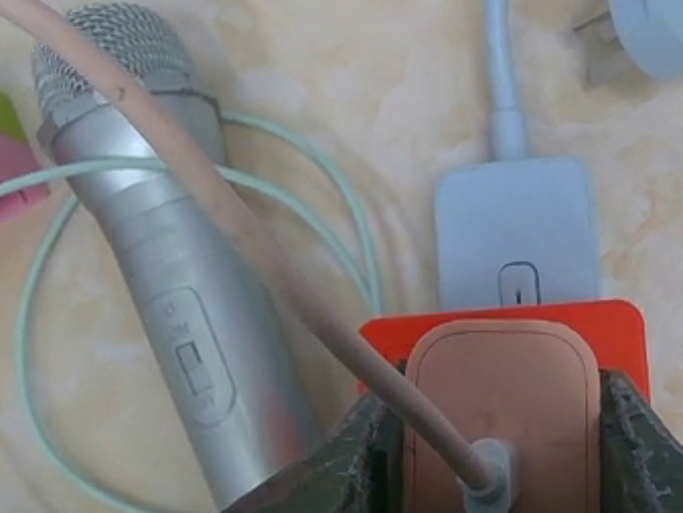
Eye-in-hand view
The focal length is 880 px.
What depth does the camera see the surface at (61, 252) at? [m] 0.304
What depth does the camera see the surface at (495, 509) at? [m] 0.116
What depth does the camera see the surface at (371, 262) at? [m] 0.256
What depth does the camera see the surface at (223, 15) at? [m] 0.301
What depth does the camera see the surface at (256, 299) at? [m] 0.255
